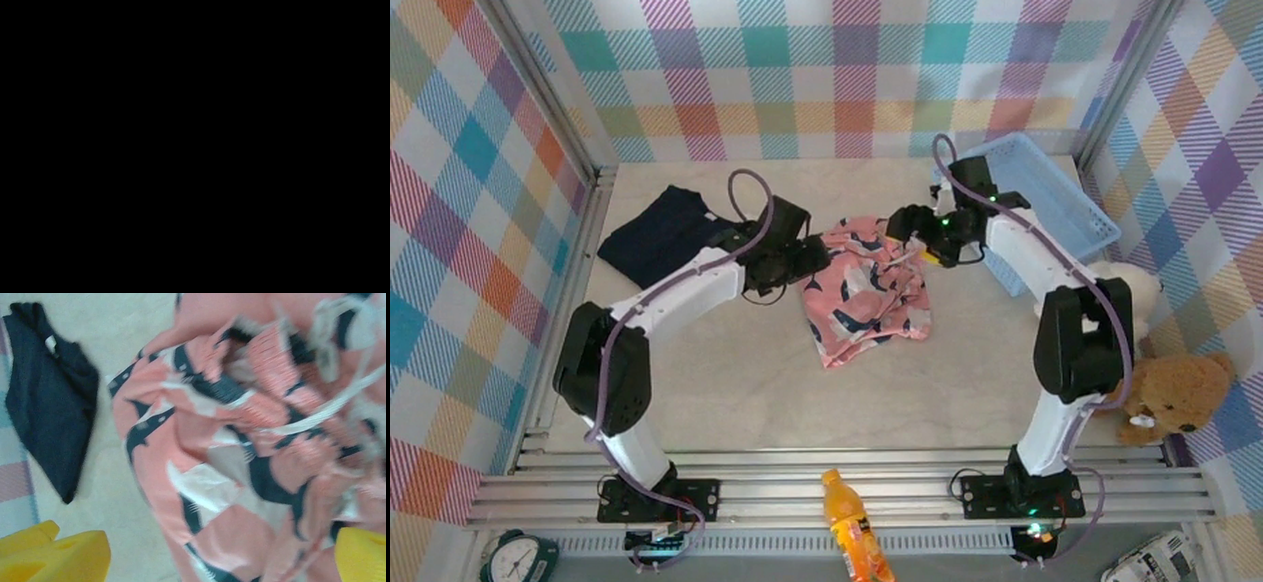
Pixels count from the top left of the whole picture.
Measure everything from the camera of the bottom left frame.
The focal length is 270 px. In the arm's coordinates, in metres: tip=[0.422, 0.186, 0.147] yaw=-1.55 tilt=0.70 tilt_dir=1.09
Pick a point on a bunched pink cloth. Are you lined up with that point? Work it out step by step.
Bunched pink cloth: at (275, 448)
Where the gripper would land, going straight down: (316, 477)
Gap right in the image: about -0.033 m
Gap up in the image: about 0.015 m
Image right, in the arm's axes = (cos(yaw), sin(yaw)) = (cos(-1.55), sin(-1.55)) = (0.021, -1.000)
Image up, in the arm's axes = (-sin(yaw), cos(yaw)) = (1.000, 0.021)
Move = gap right * image right + gap up * image up = -0.033 * (0.021, -1.000) + 0.015 * (1.000, 0.021) = (0.014, 0.033) m
New position = tip + move = (0.422, 0.186) + (0.014, 0.033) = (0.436, 0.219) m
Length of the move = sqrt(0.014^2 + 0.033^2) = 0.036 m
Lined up (within 0.02 m)? 0.036 >= 0.02, so no
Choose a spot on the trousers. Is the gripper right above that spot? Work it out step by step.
Trousers: at (51, 400)
Where the gripper would land, going straight down: (316, 477)
Gap right in the image: about -0.406 m
Gap up in the image: about 0.057 m
Image right, in the arm's axes = (cos(yaw), sin(yaw)) = (cos(-1.55), sin(-1.55)) = (0.021, -1.000)
Image up, in the arm's axes = (-sin(yaw), cos(yaw)) = (1.000, 0.021)
Move = gap right * image right + gap up * image up = -0.406 * (0.021, -1.000) + 0.057 * (1.000, 0.021) = (0.048, 0.407) m
New position = tip + move = (0.422, 0.186) + (0.048, 0.407) = (0.470, 0.593) m
Length of the move = sqrt(0.048^2 + 0.407^2) = 0.410 m
Lined up (within 0.02 m)? 0.410 >= 0.02, so no
